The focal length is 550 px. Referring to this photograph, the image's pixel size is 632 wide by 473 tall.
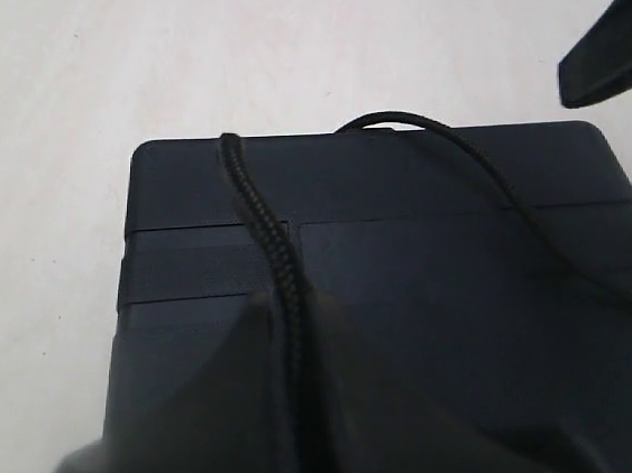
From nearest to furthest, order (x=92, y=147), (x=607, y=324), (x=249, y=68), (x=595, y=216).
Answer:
(x=607, y=324), (x=595, y=216), (x=92, y=147), (x=249, y=68)

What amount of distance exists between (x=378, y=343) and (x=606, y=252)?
0.406ft

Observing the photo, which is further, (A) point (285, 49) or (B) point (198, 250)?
(A) point (285, 49)

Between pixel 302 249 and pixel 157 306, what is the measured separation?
0.072 metres

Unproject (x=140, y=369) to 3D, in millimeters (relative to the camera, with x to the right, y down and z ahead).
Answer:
(-73, 55, 232)

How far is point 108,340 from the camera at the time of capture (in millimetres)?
306

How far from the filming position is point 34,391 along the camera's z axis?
0.953 feet

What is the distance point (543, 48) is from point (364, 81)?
15.7 centimetres

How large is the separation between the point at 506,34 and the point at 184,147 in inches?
12.35

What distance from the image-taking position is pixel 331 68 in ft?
1.438

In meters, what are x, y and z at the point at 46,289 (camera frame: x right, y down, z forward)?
(-0.157, 0.031, 0.322)

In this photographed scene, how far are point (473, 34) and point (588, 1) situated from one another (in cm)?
12.2

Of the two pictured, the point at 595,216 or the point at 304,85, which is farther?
the point at 304,85

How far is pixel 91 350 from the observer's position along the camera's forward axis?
0.995ft

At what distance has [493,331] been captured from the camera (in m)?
0.246

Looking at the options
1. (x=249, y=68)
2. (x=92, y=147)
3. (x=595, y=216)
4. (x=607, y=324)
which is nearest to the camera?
(x=607, y=324)

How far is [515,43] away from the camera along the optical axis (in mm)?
463

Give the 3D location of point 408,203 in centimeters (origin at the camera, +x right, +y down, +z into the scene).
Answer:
(4.7, -1.7, 28.5)

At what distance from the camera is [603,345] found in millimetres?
244

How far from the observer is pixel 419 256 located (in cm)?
26.8

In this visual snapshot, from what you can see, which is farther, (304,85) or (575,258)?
(304,85)

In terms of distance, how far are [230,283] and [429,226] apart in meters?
0.102

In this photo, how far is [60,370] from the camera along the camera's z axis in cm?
29.7
